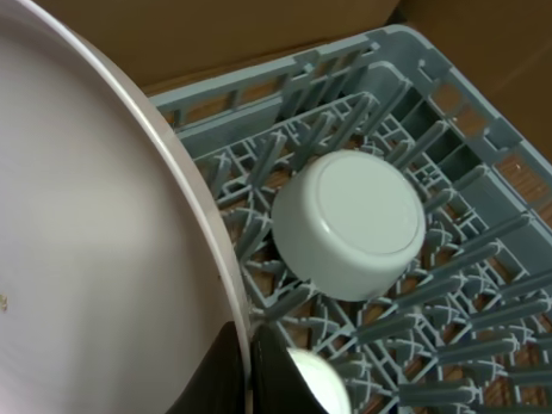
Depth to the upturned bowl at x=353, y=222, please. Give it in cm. 26.4 cm
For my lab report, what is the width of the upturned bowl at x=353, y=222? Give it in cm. 10.2 cm
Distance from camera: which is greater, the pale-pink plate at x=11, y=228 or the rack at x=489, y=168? the rack
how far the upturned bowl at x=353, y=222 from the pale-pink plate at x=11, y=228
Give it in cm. 20.5 cm
